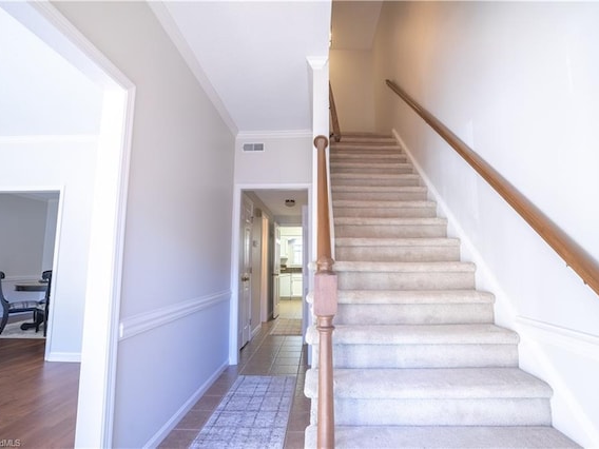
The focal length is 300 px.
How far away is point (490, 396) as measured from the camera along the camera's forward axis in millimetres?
1345

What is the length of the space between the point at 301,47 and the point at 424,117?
1307 millimetres

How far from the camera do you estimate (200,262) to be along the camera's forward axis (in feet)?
9.54

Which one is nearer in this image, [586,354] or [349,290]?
[586,354]

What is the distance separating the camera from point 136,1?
6.10 ft

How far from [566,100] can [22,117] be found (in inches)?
194

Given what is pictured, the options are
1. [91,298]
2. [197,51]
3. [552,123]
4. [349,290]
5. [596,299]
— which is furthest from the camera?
[197,51]

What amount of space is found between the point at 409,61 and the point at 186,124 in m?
2.87

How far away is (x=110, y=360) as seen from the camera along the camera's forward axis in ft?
5.34

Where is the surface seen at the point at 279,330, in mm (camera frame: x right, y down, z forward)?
(-356, 2001, 5750)

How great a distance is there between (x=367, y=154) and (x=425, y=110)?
0.93 meters

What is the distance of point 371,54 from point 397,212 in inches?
195

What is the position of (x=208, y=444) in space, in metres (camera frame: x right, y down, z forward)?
(-0.62, 1.52, 2.12)

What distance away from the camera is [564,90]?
1282 millimetres

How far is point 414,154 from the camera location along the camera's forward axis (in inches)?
136

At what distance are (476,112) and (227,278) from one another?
306 cm

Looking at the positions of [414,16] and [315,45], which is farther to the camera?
[414,16]

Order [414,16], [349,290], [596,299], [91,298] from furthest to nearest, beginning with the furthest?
[414,16] → [349,290] → [91,298] → [596,299]

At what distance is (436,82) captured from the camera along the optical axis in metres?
2.84

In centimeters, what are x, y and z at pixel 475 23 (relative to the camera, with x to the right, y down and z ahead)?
(125, -143, 210)

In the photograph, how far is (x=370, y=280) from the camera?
2106mm

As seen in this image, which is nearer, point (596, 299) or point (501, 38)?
point (596, 299)

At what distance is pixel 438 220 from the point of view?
2.57 m
